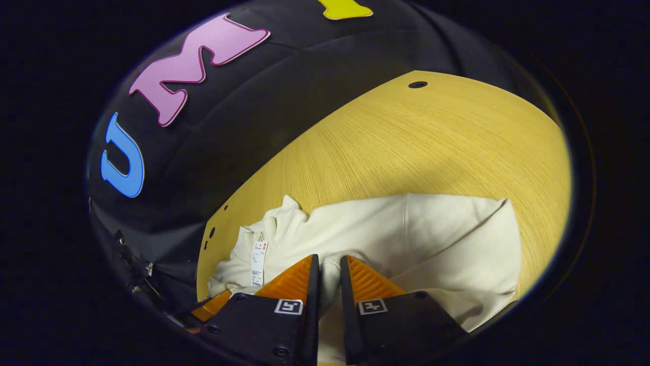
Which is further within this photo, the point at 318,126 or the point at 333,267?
the point at 318,126

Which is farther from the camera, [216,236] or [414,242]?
[216,236]

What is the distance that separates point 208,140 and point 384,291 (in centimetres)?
48.2

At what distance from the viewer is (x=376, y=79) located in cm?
40.3

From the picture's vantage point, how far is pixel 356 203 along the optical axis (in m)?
0.206

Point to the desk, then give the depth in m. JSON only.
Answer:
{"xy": [432, 142], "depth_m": 0.204}

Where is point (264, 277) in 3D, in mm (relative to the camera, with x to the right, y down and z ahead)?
(-102, 171, 219)

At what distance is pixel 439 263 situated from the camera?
10.3cm

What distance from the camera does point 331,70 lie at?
1.105 ft

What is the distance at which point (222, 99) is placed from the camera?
26.6 centimetres

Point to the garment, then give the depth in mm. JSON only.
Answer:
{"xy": [406, 233], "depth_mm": 144}

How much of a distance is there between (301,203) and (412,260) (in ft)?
0.711

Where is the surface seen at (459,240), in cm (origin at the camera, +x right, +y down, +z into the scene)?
(12.2, 5.5, 10.4)

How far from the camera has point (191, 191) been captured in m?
0.417

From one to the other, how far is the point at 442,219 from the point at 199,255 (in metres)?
0.821

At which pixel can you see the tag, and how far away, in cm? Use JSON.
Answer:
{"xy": [258, 263], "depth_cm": 24.8}

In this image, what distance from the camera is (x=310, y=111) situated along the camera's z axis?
0.400m

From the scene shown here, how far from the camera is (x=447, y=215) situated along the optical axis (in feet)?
0.410

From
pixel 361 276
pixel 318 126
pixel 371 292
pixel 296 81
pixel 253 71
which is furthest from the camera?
pixel 318 126

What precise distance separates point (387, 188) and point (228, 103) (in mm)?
390
